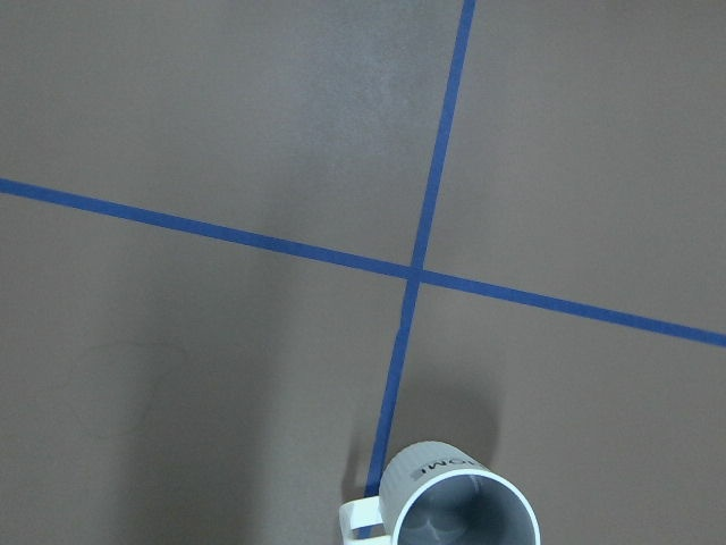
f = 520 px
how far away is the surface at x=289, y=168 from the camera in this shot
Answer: 40.0 centimeters
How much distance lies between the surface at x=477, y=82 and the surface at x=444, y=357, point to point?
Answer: 22.0 centimeters
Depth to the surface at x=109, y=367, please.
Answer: 37.3 centimeters
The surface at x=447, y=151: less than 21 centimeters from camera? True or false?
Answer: False
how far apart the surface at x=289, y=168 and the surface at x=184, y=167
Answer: 7.8 centimeters
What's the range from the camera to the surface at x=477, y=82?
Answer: 42.1 centimeters
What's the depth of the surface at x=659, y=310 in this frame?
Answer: 41.4 centimeters
